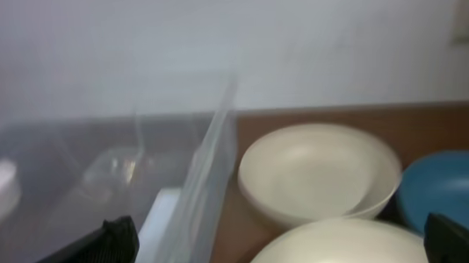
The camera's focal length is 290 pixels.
What is the depth value of the white bowl @ (320,170)? Reply in plain English.

Relative to the camera, the white bowl @ (320,170) sits at a depth of 43.0 cm.

Would you say the white bowl @ (320,170) is left or right of the gripper? Reply in plain English.

The white bowl @ (320,170) is positioned to the gripper's right.

